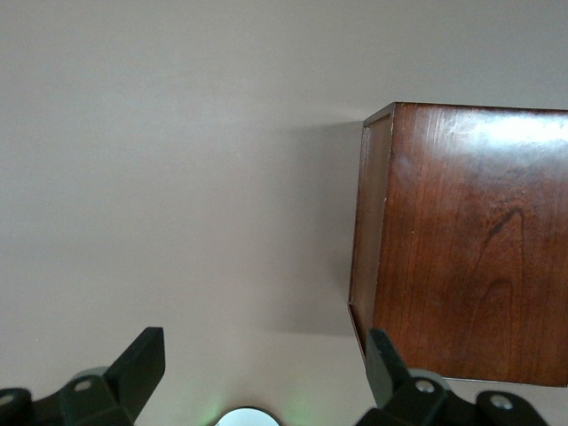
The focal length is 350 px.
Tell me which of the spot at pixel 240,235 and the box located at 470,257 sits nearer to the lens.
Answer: the box located at 470,257
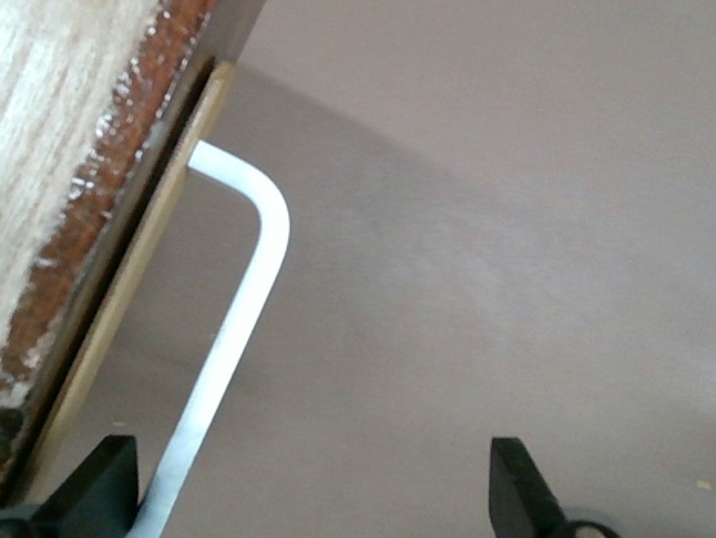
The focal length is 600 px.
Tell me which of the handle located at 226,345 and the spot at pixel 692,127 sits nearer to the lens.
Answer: the handle located at 226,345
